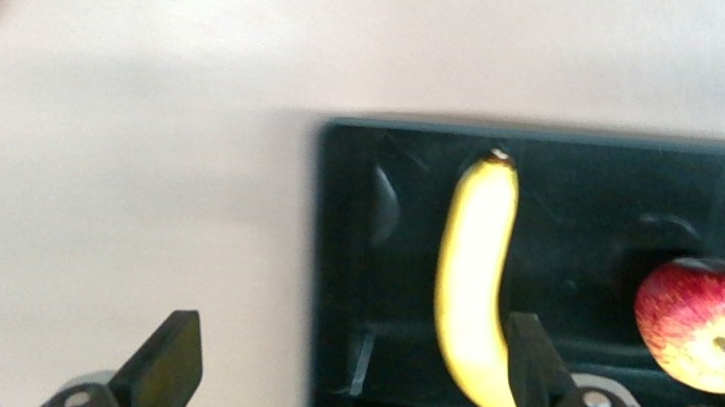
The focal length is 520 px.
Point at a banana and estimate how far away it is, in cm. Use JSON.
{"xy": [479, 279], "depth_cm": 32.7}
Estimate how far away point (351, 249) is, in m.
0.363
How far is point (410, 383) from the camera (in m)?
0.399
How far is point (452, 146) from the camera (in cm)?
36.0
